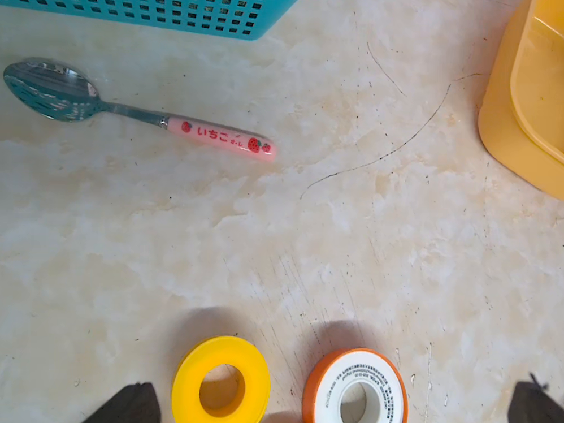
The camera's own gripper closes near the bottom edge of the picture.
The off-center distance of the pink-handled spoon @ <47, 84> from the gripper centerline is 17.4 centimetres left.
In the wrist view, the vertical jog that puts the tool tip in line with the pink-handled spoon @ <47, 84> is 3.8 centimetres up.
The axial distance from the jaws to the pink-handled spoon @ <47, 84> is 18.0 centimetres.
